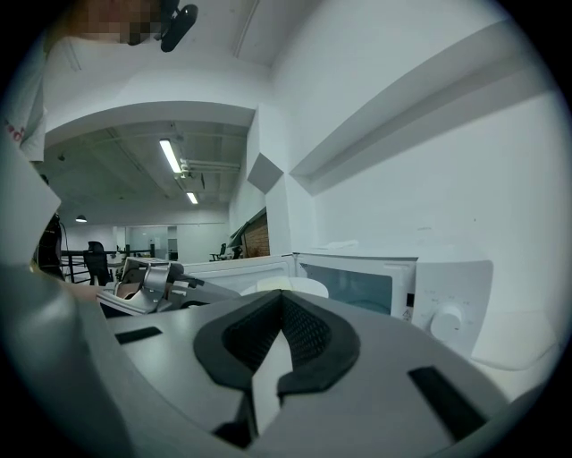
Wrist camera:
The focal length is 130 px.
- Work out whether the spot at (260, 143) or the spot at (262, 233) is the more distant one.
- the spot at (262, 233)
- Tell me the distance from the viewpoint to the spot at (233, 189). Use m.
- 3.91 m
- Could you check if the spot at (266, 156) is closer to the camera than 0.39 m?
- no
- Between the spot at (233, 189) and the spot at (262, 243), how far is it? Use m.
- 2.67 m
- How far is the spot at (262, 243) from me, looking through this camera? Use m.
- 1.96 m
